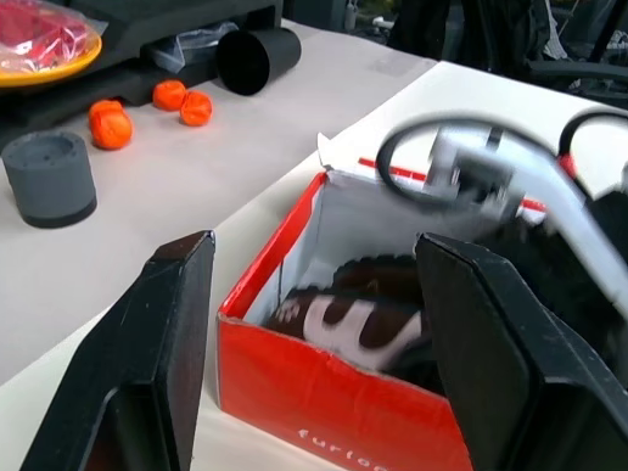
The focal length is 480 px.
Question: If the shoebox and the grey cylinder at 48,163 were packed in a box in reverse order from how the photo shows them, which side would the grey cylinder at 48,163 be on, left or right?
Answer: right

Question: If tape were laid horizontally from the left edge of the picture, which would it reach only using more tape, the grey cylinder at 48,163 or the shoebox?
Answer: the shoebox

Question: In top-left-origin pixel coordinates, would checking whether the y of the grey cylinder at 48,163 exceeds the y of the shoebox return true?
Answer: no

